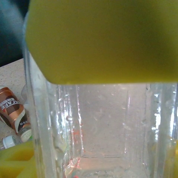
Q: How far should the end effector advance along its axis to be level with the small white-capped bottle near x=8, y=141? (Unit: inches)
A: About 5.4 in.
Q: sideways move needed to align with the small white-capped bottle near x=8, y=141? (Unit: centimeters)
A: Left 19.7 cm.
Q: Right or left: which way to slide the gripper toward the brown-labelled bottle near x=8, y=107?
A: Left.
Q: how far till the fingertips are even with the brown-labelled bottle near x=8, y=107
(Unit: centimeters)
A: About 20.2 cm.
